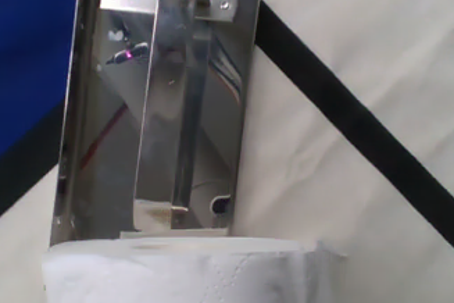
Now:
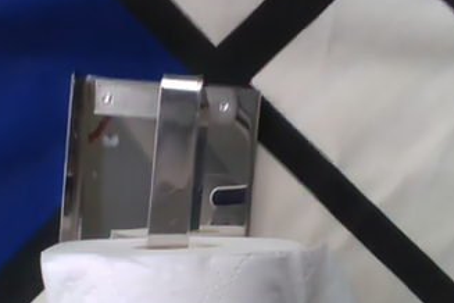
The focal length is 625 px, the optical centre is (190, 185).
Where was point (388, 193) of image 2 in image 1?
[379, 97]
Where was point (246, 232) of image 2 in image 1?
[241, 128]
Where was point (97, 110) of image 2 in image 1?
[103, 5]
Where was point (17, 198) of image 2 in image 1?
[24, 85]
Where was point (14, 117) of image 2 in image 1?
[24, 9]
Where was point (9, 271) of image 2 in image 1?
[13, 155]
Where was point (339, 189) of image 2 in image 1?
[332, 92]
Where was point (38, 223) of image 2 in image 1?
[43, 110]
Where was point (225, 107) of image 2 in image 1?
[225, 6]
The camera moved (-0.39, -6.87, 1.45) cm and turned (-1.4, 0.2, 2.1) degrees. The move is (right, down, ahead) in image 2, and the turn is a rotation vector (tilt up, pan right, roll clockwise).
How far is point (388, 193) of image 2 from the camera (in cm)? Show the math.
Same point in image 1: (379, 97)
Lens distortion: small
Corrected for the turn = (379, 97) rotated by (1.4, -0.2, -2.1) degrees = (374, 75)
Disparity in y = 75 - 193 = -118 px
Pixels from centre = 75 - 185 = -110 px
Depth = (focal length · move down - pixels from centre · move ahead) / disparity = (625 · (-6.87) - (-110) · 1.45) / (-118) = (-4293.75 - (-159.5)) / (-118) = -4134.25 / (-118) = 35.0 cm
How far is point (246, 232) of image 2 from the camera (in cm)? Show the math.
Same point in image 1: (241, 128)
Lens distortion: small
Corrected for the turn = (241, 128) rotated by (1.4, -0.2, -2.1) degrees = (237, 111)
Disparity in y = 111 - 232 = -121 px
Pixels from centre = 111 - 185 = -74 px
Depth = (focal length · move down - pixels from centre · move ahead) / disparity = (625 · (-6.87) - (-74) · 1.45) / (-121) = (-4293.75 - (-107.3)) / (-121) = -4186.45 / (-121) = 34.6 cm
